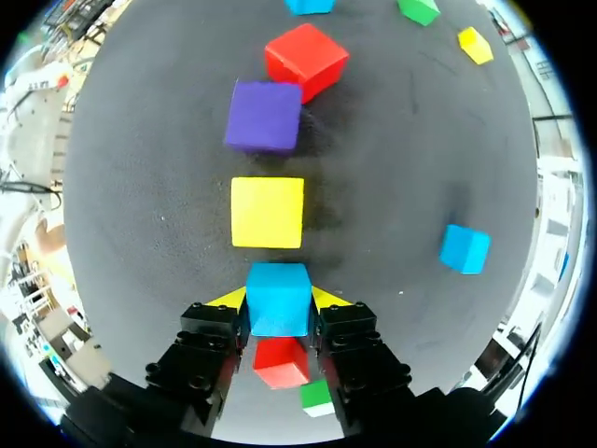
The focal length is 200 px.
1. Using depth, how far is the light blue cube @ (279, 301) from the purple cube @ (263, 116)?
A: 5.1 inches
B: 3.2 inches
B: 3.2 inches
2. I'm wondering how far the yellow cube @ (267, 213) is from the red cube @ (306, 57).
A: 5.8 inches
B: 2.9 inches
B: 2.9 inches
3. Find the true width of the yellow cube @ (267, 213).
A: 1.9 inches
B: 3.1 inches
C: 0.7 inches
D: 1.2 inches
D: 1.2 inches
